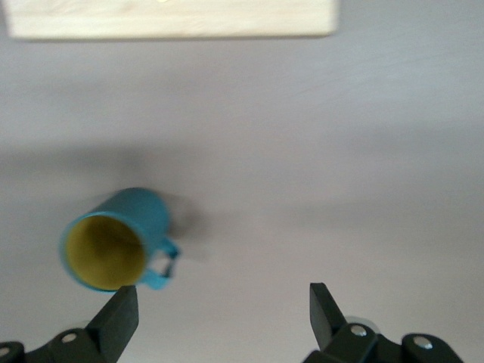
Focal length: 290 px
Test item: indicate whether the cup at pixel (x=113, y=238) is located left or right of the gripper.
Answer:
left
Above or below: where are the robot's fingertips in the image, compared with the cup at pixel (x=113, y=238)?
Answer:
below
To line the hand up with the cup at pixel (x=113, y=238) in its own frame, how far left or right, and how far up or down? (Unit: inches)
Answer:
left: 5.5, down: 1.0
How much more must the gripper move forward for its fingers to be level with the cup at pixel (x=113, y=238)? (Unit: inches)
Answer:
6.9
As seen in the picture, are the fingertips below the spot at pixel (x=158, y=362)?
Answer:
no
